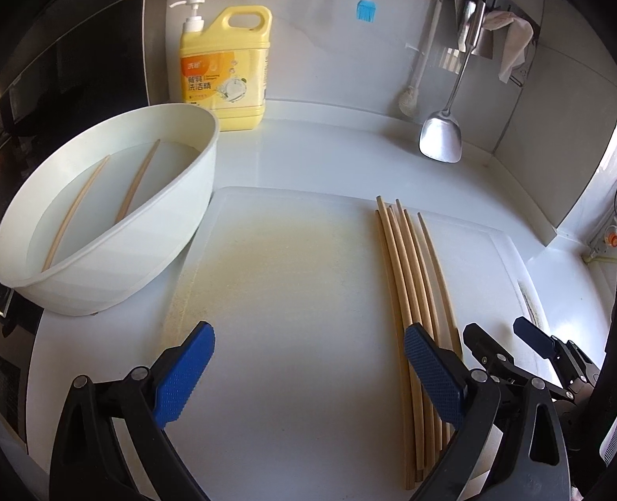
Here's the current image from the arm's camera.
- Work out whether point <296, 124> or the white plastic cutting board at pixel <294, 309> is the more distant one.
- point <296, 124>
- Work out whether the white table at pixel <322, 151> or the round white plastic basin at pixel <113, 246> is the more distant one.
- the white table
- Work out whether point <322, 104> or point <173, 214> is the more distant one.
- point <322, 104>
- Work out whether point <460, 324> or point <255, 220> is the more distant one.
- point <255, 220>
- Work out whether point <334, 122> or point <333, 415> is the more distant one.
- point <334, 122>
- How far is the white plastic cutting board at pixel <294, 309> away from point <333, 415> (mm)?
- about 76 millimeters
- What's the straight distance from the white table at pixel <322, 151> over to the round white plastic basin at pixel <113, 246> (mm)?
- about 297 millimeters
